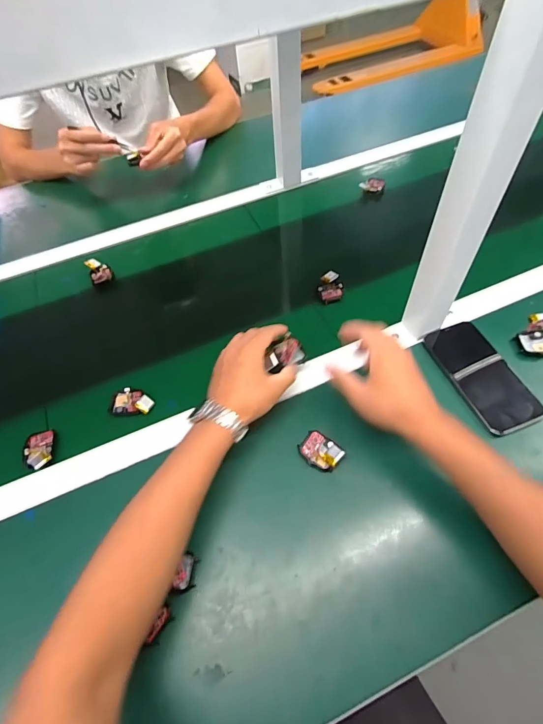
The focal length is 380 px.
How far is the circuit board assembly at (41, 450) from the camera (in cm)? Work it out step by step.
Edge pixels: (38, 432), (38, 470)
True size ≈ 4.8 cm
Size in the image = 470 - 432 = 38 px
Depth = focal length · true size / size in the image = 380 · 4.8 / 38 = 48.0 cm
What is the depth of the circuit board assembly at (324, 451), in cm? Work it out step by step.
Edge pixels: (304, 439), (336, 466)
True size ≈ 5.0 cm
Size in the image = √((336 - 304)² + (466 - 439)²) = 42 px
Depth = focal length · true size / size in the image = 380 · 5.0 / 42 = 45.2 cm
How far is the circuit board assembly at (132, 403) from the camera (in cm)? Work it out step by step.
Edge pixels: (111, 402), (155, 402)
True size ≈ 5.8 cm
Size in the image = 155 - 111 = 44 px
Depth = focal length · true size / size in the image = 380 · 5.8 / 44 = 50.1 cm
